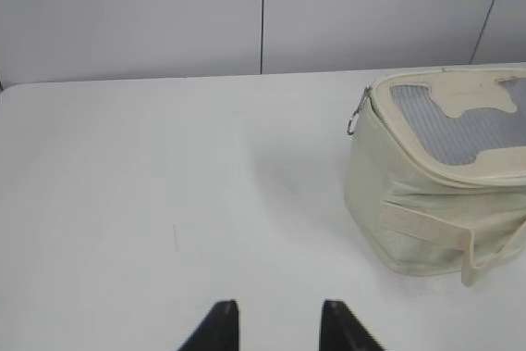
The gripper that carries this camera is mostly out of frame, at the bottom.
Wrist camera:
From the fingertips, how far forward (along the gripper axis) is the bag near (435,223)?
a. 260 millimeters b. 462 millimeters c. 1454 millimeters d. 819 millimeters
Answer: a.
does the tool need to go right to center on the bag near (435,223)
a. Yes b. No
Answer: a.
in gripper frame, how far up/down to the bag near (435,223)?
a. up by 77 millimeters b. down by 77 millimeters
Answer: b.
